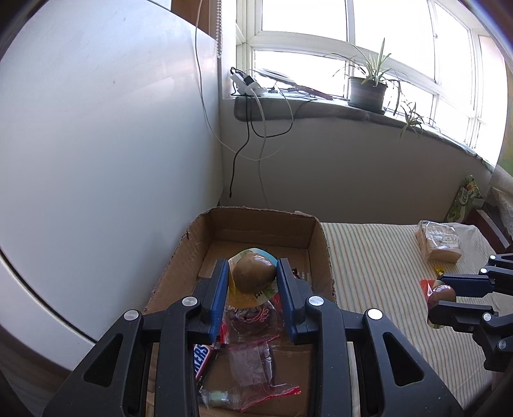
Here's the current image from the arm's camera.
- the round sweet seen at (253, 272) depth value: 0.114 meters
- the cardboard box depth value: 0.307 meters
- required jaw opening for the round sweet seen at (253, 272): 0.027 meters
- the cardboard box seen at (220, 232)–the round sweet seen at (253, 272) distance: 0.200 meters
